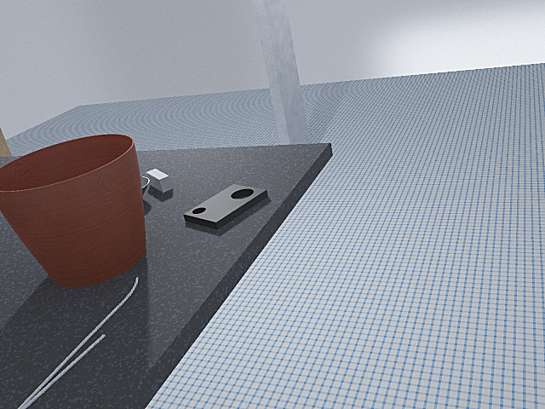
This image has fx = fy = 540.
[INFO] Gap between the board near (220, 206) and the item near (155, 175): 13 cm
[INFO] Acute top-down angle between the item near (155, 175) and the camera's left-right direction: 55°
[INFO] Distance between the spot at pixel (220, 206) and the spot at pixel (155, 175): 21 cm
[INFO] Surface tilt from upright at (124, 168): 5°
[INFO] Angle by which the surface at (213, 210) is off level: 0°
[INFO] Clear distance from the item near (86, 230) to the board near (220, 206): 7 cm
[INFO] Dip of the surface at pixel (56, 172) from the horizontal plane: 82°
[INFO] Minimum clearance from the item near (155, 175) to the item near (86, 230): 15 cm
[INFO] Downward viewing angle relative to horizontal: 25°
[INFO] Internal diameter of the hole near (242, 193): 4 cm
